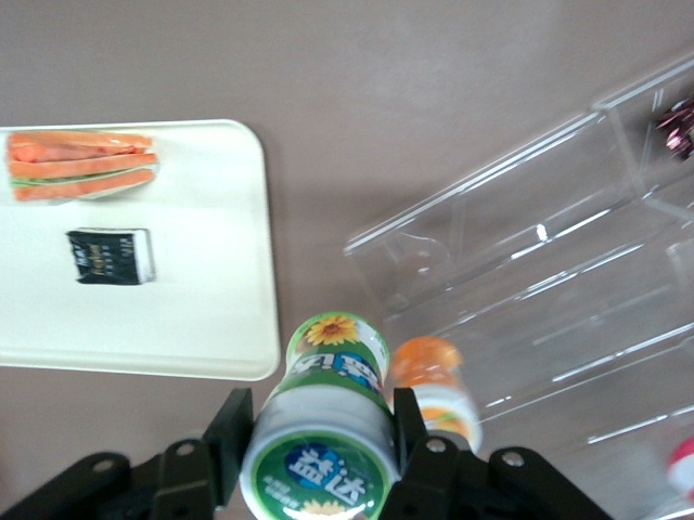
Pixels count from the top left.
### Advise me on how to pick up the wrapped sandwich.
Grip it gently by its sides so the soft bread and filling don't get squashed.

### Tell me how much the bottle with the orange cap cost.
I can't tell what it cost, since no price can be seen in the photo.

### Not the pixel distance, the real one: how far is the orange bottle near (435, 385) from the spot near (326, 427)? Round it.
14 centimetres

### What's the camera's distance to the orange bottle near (435, 385)? Round it.
25 centimetres

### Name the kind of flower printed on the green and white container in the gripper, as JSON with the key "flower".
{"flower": "sunflower"}

